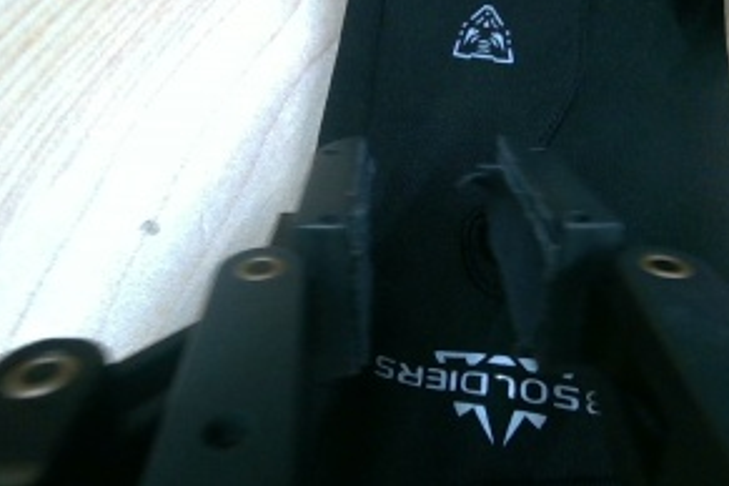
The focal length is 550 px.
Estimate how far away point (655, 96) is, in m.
0.14
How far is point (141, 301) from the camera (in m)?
0.12
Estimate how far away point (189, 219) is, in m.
0.13
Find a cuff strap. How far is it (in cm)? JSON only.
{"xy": [487, 402], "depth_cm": 9.8}
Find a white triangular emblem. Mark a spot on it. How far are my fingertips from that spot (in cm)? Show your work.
Where the fingertips would meet: pixel (439, 200), depth ~ 11.2 cm
White triangular emblem: pixel (484, 31), depth ~ 13.3 cm
Ahead = object depth - fingertip depth = 13.3 - 11.2 = 2.1 cm
Right of the fingertips ~ 1.3 cm
Down from the fingertips ~ -4.1 cm
Straight-line distance = sqrt(ahead**2 + right**2 + down**2) = sqrt(2.1**2 + 1.3**2 + (-4.1)**2) = 4.8 cm
